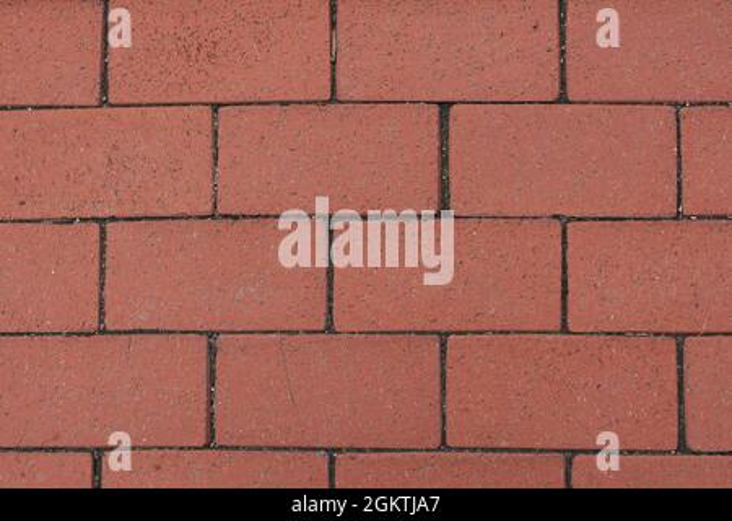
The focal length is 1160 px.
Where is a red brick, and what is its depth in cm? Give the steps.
Position in the image: (563, 160)
Endpoints: (451, 160), (675, 161)
Size in pixels = √((675 − 451)² + (161 − 160)²) = 224 px
True size ≈ 19.8 cm
Depth = focal length × true size ÷ size in pixels = 1160 × 19.8 ÷ 224 = 102.5 cm
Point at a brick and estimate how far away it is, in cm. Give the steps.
Position in the image: (562, 391)
Endpoints: (448, 391), (675, 393)
Size in pixels = √((675 − 448)² + (393 − 391)²) = 227 px
True size ≈ 20.0 cm
Depth = focal length × true size ÷ size in pixels = 1160 × 20.0 ÷ 227 = 102.2 cm
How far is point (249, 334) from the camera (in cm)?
102.6
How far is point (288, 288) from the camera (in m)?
1.026
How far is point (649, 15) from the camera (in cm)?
102.5
